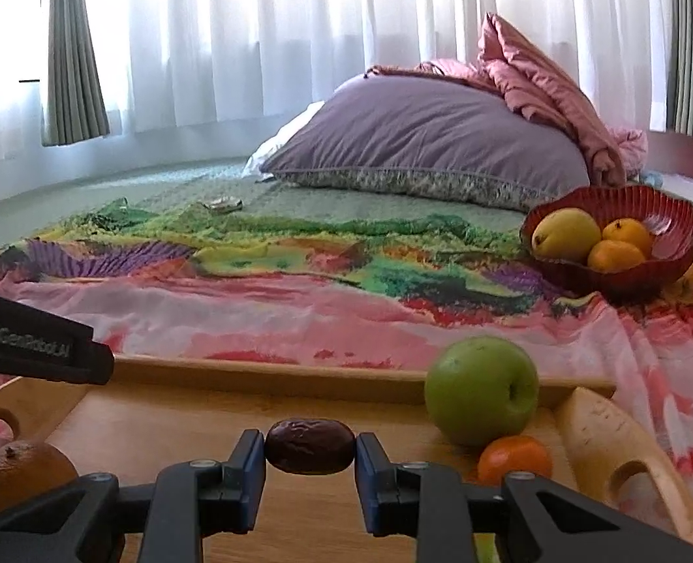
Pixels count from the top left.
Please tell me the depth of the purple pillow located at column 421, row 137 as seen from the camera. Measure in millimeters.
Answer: about 885 mm
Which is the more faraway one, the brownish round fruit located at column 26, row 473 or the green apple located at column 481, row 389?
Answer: the green apple
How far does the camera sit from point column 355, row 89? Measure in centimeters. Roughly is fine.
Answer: about 103 cm
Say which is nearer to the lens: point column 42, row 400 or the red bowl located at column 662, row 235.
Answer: point column 42, row 400
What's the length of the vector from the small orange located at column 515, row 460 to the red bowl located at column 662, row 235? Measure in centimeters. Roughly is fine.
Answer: about 41 cm
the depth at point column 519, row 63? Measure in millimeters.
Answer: about 994 mm
